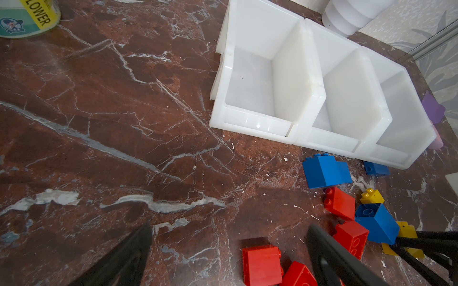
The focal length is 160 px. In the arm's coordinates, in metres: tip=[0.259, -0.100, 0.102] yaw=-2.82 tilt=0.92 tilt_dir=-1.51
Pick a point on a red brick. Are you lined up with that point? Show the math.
Red brick: at (262, 264)
Spot straight below the gripper: (198, 227)
Offset right in the picture ~ 0.068 m
Offset up in the picture ~ -0.035 m
Picture right, in the arm's axes = (cos(yaw), sin(yaw)) = (cos(-2.82), sin(-2.82)) = (-0.949, -0.316)
Picture up, in the arm's axes = (-sin(yaw), cos(yaw)) = (0.316, -0.949)
Move = offset right * picture right + offset up * picture up = 0.068 * (-0.949, -0.316) + (-0.035) * (0.316, -0.949) = (-0.076, 0.012) m
Goal = tip + move = (0.259, -0.100) + (-0.076, 0.012) = (0.183, -0.088) m
Length of the move = sqrt((-0.076)**2 + 0.012**2) = 0.077 m
Lined up (within 0.02 m)? 0.077 >= 0.02, so no
